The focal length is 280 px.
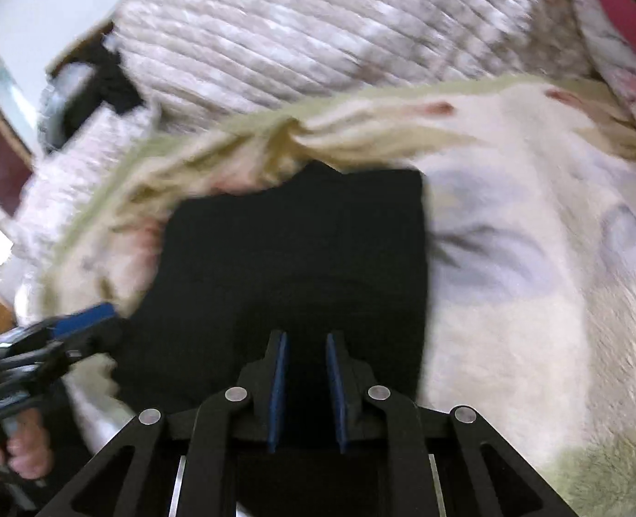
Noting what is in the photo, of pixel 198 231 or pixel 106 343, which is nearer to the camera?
pixel 106 343

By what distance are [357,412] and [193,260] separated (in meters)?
0.151

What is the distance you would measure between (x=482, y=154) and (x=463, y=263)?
11.2cm

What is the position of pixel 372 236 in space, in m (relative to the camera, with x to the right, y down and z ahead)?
(0.032, -0.013, 0.164)

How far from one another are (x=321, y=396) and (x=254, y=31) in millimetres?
529

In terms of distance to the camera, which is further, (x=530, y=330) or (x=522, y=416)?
(x=530, y=330)

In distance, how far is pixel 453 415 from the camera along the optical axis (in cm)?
6.6

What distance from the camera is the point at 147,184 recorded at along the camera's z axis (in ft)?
1.224

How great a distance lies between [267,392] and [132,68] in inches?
27.69

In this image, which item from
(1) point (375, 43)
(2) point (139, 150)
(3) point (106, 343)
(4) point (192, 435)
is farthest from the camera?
(2) point (139, 150)

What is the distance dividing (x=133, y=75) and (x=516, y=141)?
0.700 m

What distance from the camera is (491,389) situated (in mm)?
101

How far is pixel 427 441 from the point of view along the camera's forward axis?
6.3cm

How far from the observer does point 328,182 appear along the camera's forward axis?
19.7 centimetres

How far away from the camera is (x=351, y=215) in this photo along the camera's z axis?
0.176m

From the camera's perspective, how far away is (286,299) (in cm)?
14.9

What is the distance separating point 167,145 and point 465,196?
569mm

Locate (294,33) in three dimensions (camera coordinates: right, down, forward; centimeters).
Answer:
(-3.2, -36.5, 35.1)

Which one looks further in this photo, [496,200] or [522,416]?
[496,200]

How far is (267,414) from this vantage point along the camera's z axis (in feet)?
0.227

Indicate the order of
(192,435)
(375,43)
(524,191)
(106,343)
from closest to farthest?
(192,435) → (106,343) → (524,191) → (375,43)

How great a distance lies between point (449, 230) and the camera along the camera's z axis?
0.170 metres

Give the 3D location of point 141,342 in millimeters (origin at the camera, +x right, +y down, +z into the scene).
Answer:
(-110, 52, 147)
